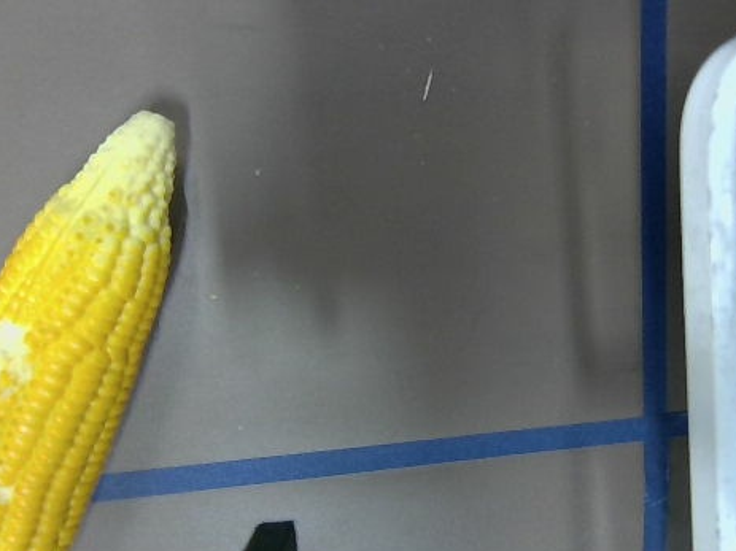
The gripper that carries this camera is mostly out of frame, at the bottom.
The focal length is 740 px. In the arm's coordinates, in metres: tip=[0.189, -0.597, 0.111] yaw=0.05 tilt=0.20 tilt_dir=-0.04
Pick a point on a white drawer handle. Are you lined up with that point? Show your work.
White drawer handle: pixel (717, 361)
Going straight down, the gripper lands at: (434, 386)
Offset right in the image ≈ 0.027 m
Offset up in the image ≈ 0.045 m
Image right, in the arm's axes = (cos(yaw), sin(yaw)) = (cos(0.05), sin(0.05)) = (0.999, 0.050)
Image up, in the arm's axes = (-sin(yaw), cos(yaw)) = (-0.050, 0.999)
Move = offset right * image right + offset up * image up = 0.027 * (0.999, 0.050) + 0.045 * (-0.050, 0.999) = (0.025, 0.046) m
Goal = tip + move = (0.189, -0.597) + (0.025, 0.046) = (0.214, -0.551) m
Length of the move = sqrt(0.025^2 + 0.046^2) = 0.052 m
Lined up (within 0.02 m)? 0.052 >= 0.02, so no
